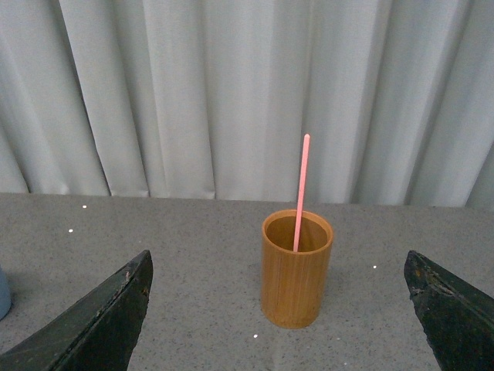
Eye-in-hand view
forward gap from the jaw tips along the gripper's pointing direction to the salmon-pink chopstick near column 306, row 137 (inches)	11
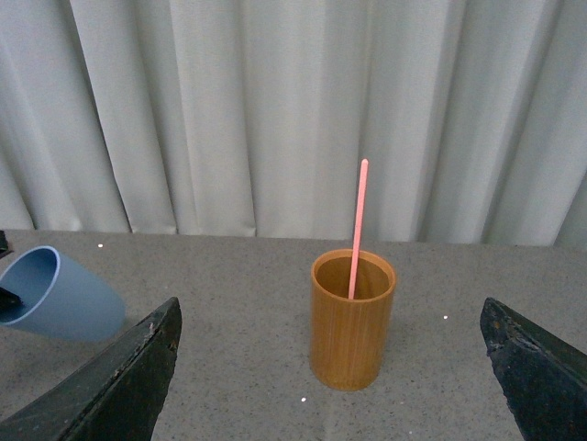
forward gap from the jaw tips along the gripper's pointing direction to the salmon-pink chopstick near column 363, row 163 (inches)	11
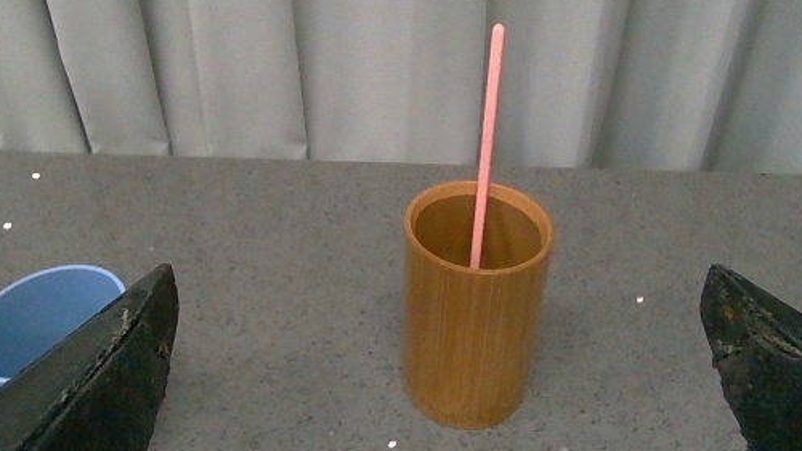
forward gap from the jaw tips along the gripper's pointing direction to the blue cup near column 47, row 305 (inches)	7
